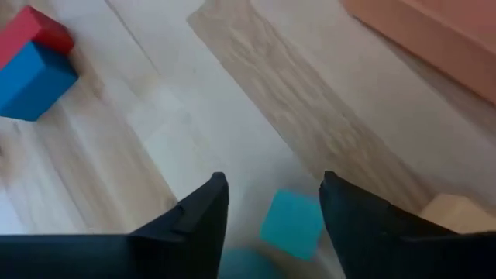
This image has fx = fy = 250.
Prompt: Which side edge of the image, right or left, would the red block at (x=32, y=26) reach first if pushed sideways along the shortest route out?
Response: Left

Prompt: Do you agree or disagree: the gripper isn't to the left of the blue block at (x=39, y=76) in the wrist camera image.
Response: Agree

